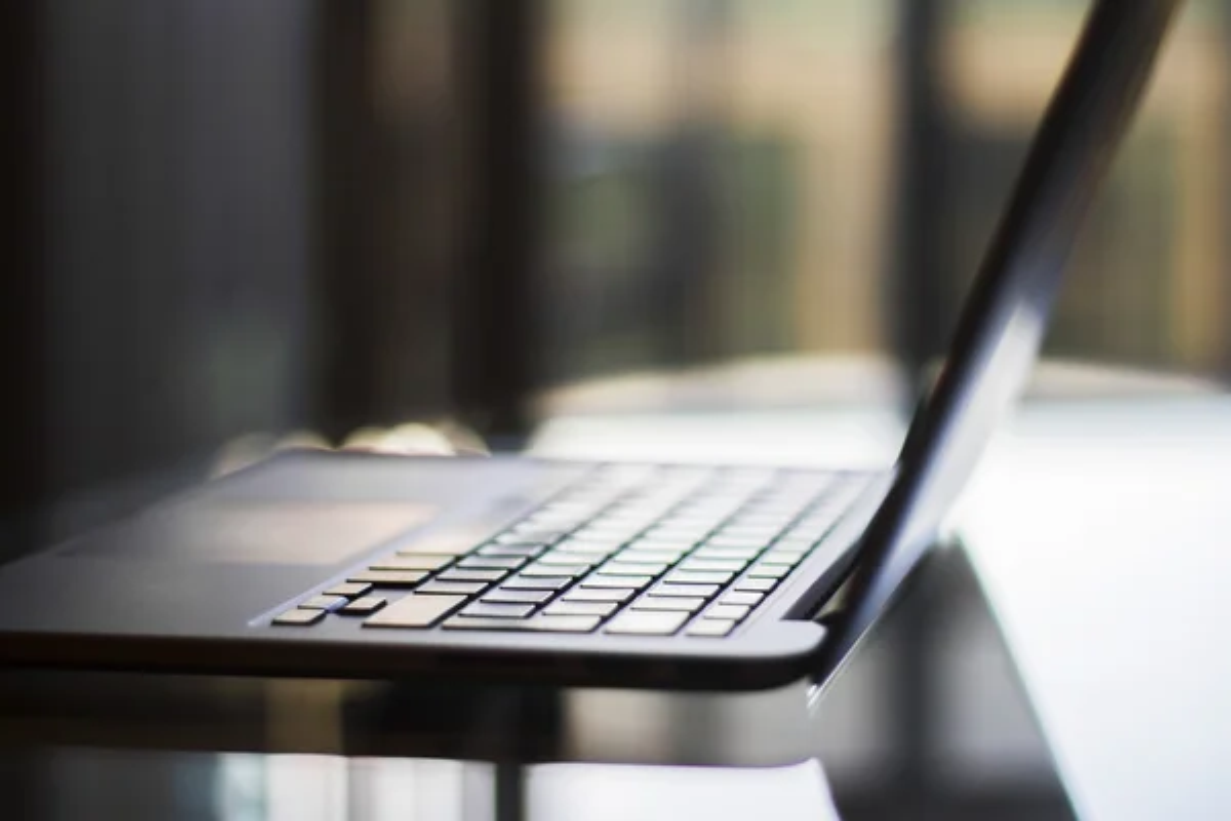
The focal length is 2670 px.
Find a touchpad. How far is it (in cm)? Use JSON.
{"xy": [259, 532], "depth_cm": 76.2}
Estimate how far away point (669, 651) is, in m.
0.612
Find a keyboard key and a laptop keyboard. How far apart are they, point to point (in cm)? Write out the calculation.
Keyboard key: at (526, 622), depth ~ 63.9 cm
Laptop keyboard: at (606, 557), depth ~ 70.7 cm
Gap across the image ~ 2.2 cm
Depth gap = 70.7 - 63.9 = 6.8 cm
Straight-line distance = sqrt(gap across the image**2 + depth gap**2) = sqrt(2.2**2 + 6.8**2) = 7.1 cm
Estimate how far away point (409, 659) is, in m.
0.622
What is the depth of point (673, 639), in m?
0.621
